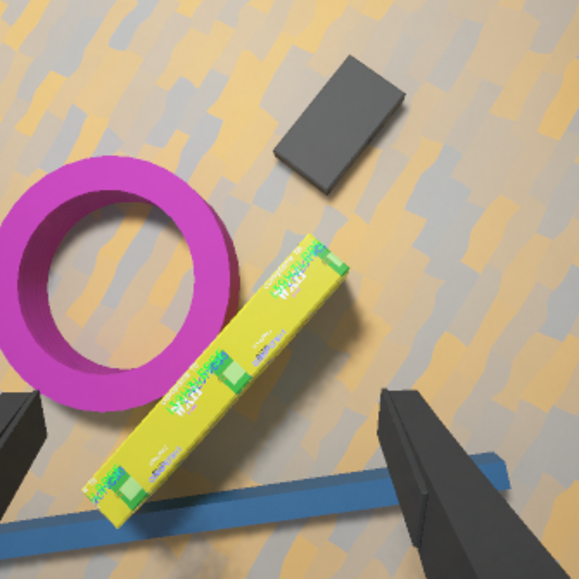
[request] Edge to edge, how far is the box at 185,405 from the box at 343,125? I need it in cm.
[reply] approx. 2.4 cm
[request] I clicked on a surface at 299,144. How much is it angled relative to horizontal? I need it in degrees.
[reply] approx. 0 degrees
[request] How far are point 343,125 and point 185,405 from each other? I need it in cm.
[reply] approx. 13.0 cm
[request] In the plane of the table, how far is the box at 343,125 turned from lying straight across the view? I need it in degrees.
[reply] approx. 51 degrees
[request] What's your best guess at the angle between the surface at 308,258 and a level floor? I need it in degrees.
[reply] approx. 0 degrees
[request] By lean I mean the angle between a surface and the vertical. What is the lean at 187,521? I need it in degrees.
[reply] approx. 90 degrees
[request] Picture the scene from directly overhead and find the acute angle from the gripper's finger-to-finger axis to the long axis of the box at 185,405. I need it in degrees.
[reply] approx. 48 degrees
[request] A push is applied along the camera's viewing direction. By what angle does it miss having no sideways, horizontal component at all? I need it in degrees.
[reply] approx. 5 degrees
